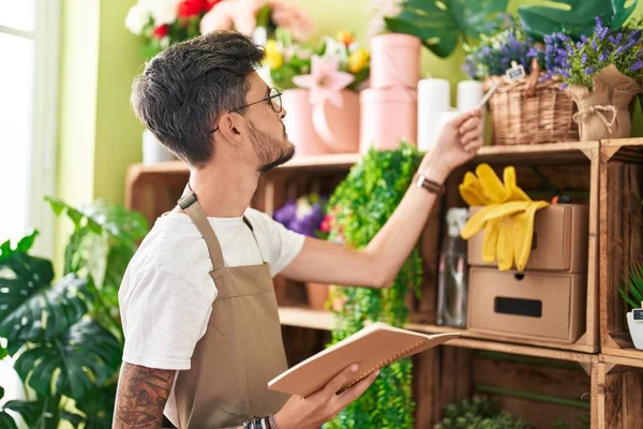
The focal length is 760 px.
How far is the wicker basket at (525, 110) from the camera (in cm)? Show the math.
Edges: (489, 110), (575, 110)
Physical size: about 20.3 cm
Size in pixels = 575 - 489 = 86 px
Distance = focal length * physical size / size in pixels = 760 * 20.3 / 86 = 179.4 cm
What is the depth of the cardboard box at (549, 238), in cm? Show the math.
Edges: (467, 240), (587, 245)
Physical size: about 27.4 cm
Size in pixels = sqrt((587 - 467)^2 + (245 - 240)^2) = 120 px
Distance = focal length * physical size / size in pixels = 760 * 27.4 / 120 = 173.5 cm
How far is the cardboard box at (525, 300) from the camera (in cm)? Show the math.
Edges: (467, 301), (585, 310)
Physical size: about 27.7 cm
Size in pixels = sqrt((585 - 467)^2 + (310 - 301)^2) = 118 px
Distance = focal length * physical size / size in pixels = 760 * 27.7 / 118 = 178.4 cm
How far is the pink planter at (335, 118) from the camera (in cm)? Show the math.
Edges: (344, 89), (344, 153)
Physical size: about 18.9 cm
Size in pixels = 153 - 89 = 64 px
Distance = focal length * physical size / size in pixels = 760 * 18.9 / 64 = 224.4 cm
